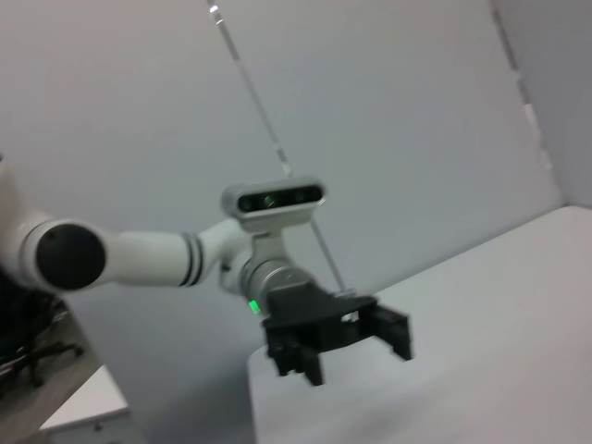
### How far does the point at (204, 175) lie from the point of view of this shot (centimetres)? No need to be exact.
85 centimetres from the camera.

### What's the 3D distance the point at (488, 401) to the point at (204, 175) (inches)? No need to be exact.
They're about 20 inches apart.

